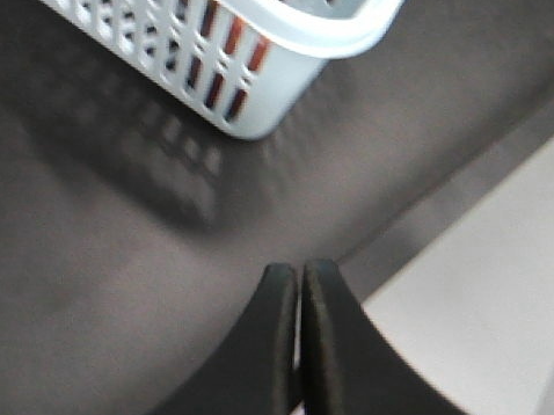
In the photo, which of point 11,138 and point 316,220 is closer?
point 11,138

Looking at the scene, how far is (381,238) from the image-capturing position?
0.331 meters

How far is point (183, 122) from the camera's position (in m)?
0.394

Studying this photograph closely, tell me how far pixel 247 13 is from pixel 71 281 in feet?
0.581

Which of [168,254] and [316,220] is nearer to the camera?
[168,254]

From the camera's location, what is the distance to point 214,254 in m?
0.364

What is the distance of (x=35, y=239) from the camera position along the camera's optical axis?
0.333 metres

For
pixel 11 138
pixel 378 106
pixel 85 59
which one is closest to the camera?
pixel 11 138

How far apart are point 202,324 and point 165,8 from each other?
0.593ft

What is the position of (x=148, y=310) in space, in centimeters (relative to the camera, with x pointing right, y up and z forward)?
(-7.2, -5.8, 33.7)

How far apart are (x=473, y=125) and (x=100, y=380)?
1.146ft

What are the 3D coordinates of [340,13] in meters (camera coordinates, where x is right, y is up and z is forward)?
(0.050, 0.152, 0.438)

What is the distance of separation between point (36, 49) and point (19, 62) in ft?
0.049

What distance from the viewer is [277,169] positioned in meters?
0.404

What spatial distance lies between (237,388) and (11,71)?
1.157 feet

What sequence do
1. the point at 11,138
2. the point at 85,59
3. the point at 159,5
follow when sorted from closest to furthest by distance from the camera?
the point at 159,5 → the point at 11,138 → the point at 85,59

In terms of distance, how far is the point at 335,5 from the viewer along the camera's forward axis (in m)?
0.444

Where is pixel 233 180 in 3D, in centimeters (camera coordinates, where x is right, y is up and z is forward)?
(-2.9, 1.8, 38.9)

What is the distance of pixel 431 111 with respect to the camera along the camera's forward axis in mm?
476

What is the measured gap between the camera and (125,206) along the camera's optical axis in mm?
357

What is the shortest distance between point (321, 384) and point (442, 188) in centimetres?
29.9

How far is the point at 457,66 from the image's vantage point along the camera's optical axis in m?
0.509

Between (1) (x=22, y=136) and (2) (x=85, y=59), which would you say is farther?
(2) (x=85, y=59)
